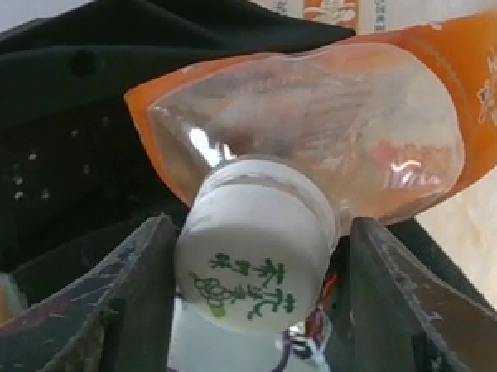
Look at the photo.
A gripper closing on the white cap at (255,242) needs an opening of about 3 cm.
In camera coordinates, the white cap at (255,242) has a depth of 13 cm.
